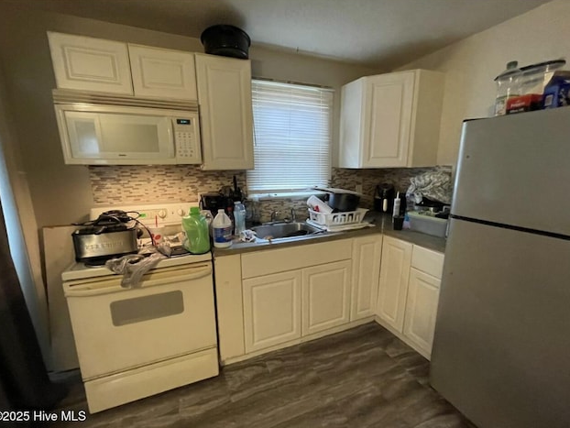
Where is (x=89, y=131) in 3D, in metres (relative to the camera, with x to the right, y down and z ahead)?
(-1.05, -0.44, 1.39)

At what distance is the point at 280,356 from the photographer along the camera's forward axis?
181cm

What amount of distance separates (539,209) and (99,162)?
206cm

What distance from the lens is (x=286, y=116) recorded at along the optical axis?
2.20 m

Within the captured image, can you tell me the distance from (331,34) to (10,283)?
222 centimetres

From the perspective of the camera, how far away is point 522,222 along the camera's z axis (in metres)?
1.05

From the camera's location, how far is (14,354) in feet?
4.08

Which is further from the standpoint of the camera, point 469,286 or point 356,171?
point 356,171

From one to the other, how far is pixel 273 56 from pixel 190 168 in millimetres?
1097

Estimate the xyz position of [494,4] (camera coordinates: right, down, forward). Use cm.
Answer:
(45, -45, 56)

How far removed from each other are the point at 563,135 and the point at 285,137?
1.68 meters

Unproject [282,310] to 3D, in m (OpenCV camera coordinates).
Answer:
(-0.02, 0.67, 1.78)

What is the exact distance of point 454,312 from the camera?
1334 mm

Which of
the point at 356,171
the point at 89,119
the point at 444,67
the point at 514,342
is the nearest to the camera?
the point at 514,342

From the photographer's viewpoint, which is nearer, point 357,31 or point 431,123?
point 357,31

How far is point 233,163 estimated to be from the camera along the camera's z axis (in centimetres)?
176

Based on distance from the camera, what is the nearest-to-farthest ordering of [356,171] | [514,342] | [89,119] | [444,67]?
[514,342] < [89,119] < [444,67] < [356,171]

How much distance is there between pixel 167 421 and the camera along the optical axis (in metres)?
1.38

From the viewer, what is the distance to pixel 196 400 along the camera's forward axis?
59.0 inches

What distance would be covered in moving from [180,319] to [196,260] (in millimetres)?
360

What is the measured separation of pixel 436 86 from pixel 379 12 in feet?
5.72

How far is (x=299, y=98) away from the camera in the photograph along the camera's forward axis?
2.22 metres
